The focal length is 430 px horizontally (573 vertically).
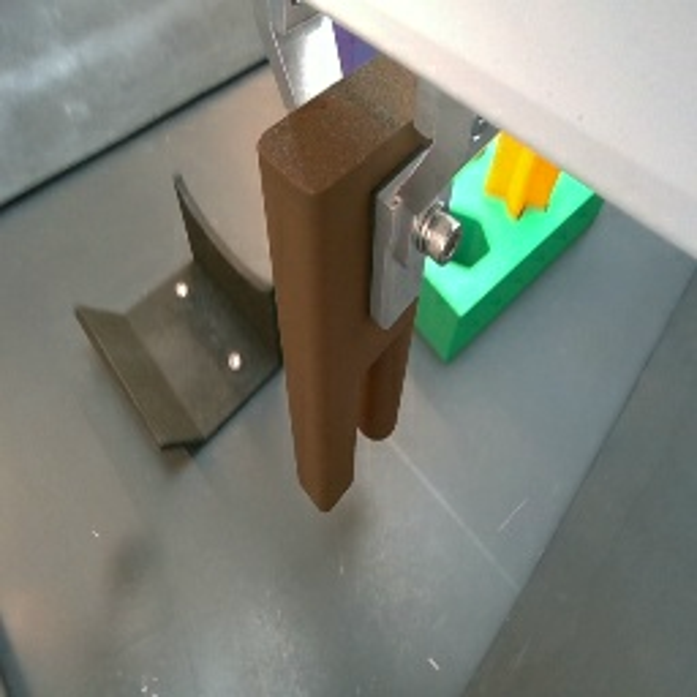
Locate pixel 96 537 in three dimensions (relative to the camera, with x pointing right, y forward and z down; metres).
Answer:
(-0.164, 0.283, 0.096)

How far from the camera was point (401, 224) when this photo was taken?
0.115 meters

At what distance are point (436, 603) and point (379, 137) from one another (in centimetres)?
23.7

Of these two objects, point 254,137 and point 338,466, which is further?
point 254,137

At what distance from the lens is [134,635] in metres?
0.259

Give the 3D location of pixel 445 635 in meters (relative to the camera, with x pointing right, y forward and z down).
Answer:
(0.066, 0.265, 0.136)

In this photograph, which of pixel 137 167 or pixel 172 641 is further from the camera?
pixel 137 167

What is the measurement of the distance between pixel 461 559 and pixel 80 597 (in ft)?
0.813

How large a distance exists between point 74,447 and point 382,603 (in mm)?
236

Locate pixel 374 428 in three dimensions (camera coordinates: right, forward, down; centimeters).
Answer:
(1.8, 22.2, 3.1)

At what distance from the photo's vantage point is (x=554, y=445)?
0.324 m

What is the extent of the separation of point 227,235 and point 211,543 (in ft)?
0.724

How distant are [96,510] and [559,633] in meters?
0.300

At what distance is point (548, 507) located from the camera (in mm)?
303

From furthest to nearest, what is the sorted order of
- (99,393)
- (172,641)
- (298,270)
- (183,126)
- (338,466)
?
(183,126) > (99,393) > (172,641) > (338,466) > (298,270)

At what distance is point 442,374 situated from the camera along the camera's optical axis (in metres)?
0.349

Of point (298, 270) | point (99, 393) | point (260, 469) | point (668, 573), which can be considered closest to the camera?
point (298, 270)

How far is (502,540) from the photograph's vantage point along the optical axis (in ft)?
0.957

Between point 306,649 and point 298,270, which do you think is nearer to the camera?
point 298,270

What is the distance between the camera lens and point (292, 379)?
15.7cm

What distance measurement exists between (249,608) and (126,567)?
84mm

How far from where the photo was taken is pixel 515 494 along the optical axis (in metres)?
0.307

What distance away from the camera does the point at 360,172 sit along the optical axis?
0.354ft
